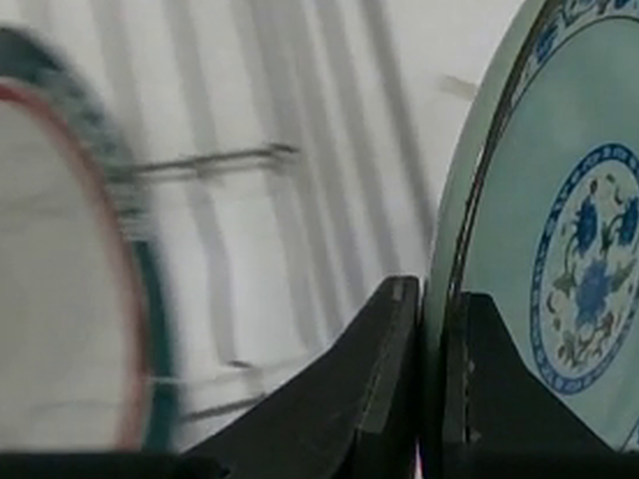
Q1. Does point 89,255 sit beyond the 30 cm mark from the camera?
A1. Yes.

Q2. Does point 357,410 sit beyond the 20 cm mark from the camera?
A2. No.

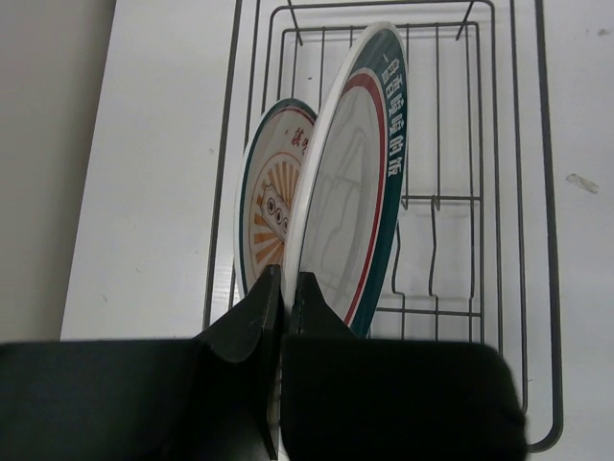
Q3. Does the orange-patterned plate at 270,206 sit beyond the 20 cm mark from the camera?
A3. Yes.

Q4. Does the green-rimmed plate at 350,192 sit beyond the 30 cm mark from the camera?
A4. No.

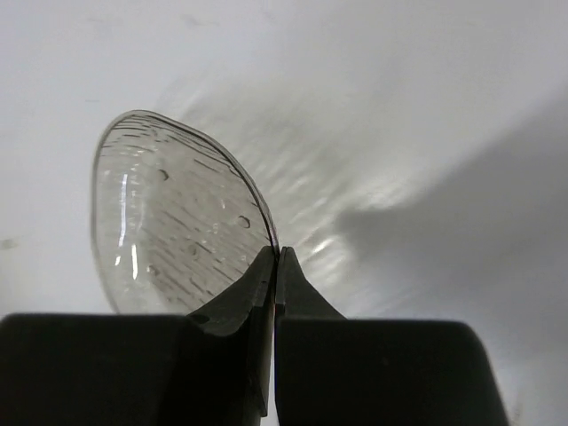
Q5. Does the translucent grey plate at 173,222 sit beyond the 30 cm mark from the camera?
A5. No.

Q6. Does point 61,126 sit beyond the 17 cm mark from the camera?
A6. Yes.

